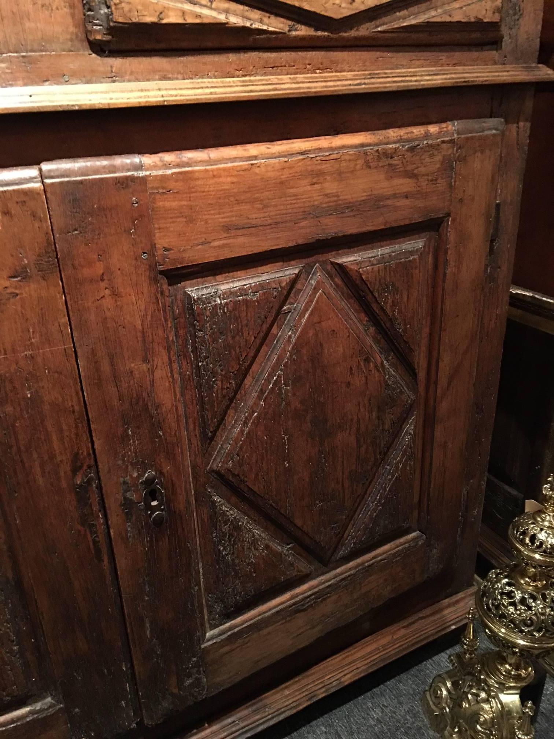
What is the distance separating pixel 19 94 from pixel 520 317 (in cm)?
111

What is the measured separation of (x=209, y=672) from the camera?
101 cm

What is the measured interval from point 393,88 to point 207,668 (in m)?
0.98

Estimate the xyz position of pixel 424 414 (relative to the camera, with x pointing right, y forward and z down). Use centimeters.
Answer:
(28, 108, 9)

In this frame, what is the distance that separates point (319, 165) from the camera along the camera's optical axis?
0.78 meters

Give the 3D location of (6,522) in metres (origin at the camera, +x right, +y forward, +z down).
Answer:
(-0.36, 0.76, 0.21)

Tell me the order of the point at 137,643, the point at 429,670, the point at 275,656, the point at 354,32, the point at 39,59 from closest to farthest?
the point at 39,59 → the point at 354,32 → the point at 137,643 → the point at 275,656 → the point at 429,670

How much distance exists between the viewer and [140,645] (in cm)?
92

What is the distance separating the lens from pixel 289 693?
1.17 meters

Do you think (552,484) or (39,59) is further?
(552,484)

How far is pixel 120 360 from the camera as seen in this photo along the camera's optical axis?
75cm

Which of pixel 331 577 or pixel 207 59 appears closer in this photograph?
pixel 207 59

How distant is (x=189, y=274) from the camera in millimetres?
763

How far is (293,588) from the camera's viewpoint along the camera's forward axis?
1.07 meters

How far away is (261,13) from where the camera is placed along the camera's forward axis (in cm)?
68

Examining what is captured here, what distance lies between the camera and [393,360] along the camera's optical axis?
99cm

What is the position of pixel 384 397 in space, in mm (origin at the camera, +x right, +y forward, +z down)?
(190, 1004, 50)

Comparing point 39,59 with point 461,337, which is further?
point 461,337

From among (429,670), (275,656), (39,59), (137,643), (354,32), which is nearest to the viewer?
(39,59)

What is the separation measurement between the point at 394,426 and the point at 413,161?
459 millimetres

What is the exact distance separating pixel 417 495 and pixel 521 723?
408mm

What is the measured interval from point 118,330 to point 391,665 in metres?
1.08

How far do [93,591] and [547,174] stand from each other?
45.9 inches
